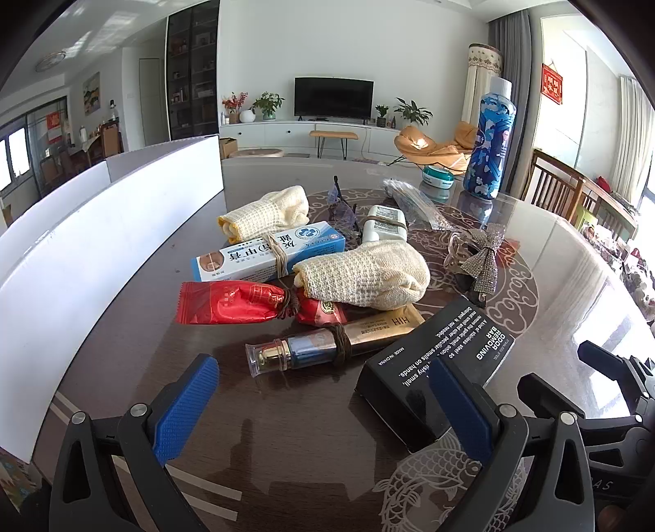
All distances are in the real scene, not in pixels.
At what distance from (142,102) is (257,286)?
510.0cm

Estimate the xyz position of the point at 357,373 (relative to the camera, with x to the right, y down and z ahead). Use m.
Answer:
(0.025, 0.059, 0.160)

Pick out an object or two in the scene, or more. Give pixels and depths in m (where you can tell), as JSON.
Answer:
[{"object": "tube", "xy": [328, 342], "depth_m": 0.152}, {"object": "bench", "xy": [333, 135], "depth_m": 2.210}, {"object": "white container", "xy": [102, 229]}]

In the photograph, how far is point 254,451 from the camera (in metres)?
0.12

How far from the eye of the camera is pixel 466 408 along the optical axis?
0.07 meters

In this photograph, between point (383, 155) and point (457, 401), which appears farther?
point (383, 155)

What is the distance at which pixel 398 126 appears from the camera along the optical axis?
7.840 feet

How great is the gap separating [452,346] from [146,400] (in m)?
0.20

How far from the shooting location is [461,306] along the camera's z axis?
0.16m

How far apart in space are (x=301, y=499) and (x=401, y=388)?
0.267 ft

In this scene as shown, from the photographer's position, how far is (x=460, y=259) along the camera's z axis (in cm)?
21.6

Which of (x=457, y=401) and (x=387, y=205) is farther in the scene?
(x=387, y=205)

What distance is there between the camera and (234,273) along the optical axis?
197 mm

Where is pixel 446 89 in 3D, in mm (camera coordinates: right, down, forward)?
(1427, -2216, 1957)

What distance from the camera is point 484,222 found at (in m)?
0.37

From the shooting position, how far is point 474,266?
0.20m

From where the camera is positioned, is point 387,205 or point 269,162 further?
point 269,162

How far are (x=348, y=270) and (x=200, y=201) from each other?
0.28m
